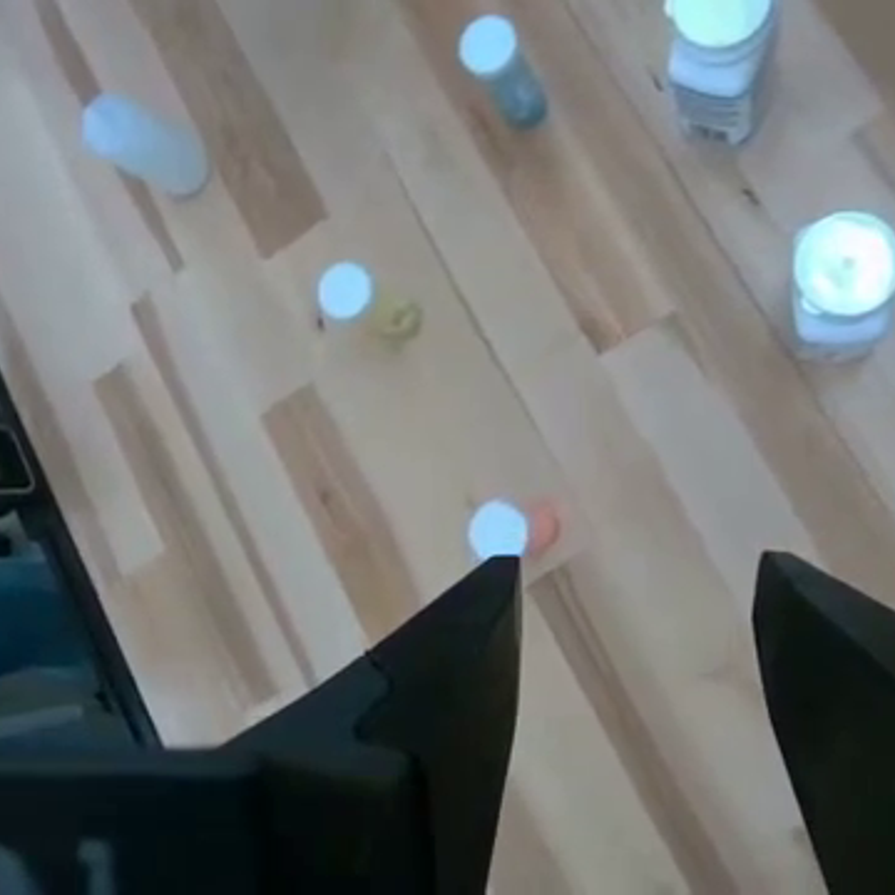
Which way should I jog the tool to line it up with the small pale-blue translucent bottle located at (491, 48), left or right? left
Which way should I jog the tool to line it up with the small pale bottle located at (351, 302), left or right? left
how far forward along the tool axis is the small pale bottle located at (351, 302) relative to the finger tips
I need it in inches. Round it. 11
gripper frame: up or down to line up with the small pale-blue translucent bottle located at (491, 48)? up
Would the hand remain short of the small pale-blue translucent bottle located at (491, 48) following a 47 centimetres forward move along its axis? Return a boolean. false
